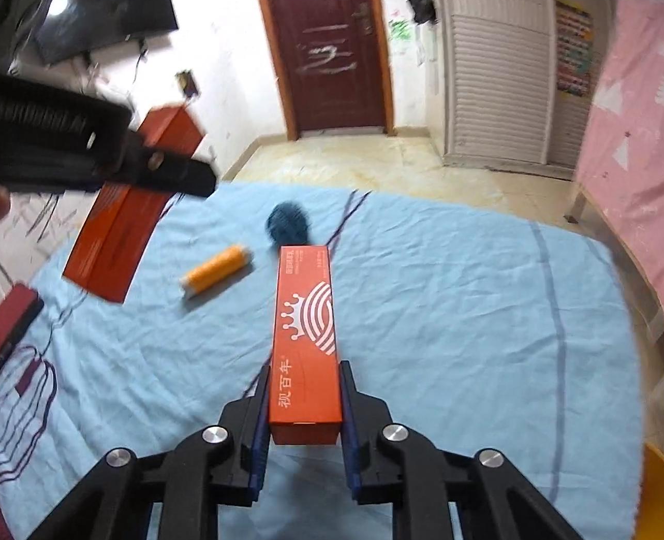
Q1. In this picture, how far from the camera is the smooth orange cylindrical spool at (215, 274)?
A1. 0.219 m.

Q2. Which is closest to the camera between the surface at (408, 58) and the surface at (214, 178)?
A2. The surface at (214, 178).

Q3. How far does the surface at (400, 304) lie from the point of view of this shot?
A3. 0.193 m.

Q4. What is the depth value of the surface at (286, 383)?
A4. 0.101 m.

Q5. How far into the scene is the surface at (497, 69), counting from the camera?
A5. 1.457 m.

